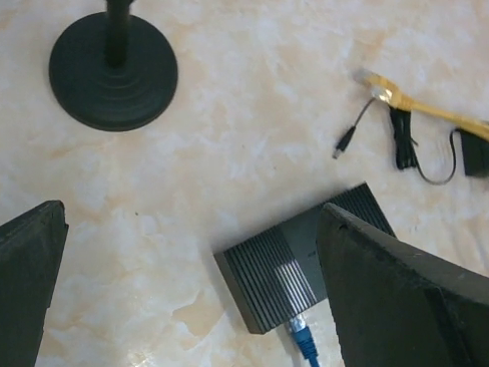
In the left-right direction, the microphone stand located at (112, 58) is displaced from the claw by 5.9 cm to the left.
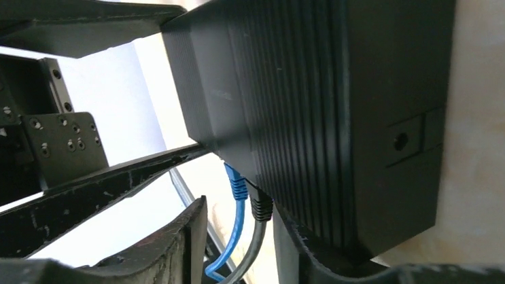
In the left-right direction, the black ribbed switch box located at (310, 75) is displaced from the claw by 1.7 cm to the right.
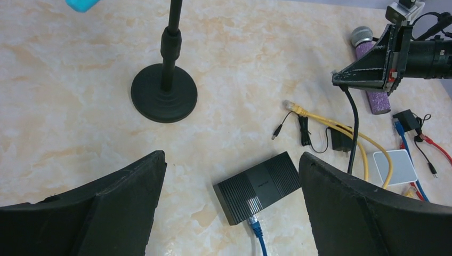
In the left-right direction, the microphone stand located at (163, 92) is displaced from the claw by 10.9 cm to the left.
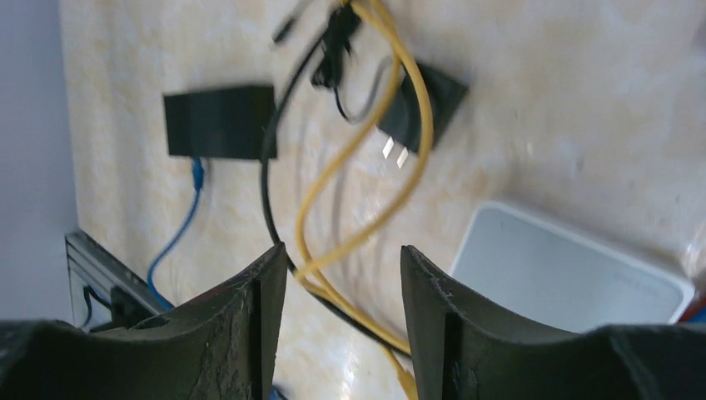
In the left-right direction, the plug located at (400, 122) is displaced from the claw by 3.5 cm to the right.
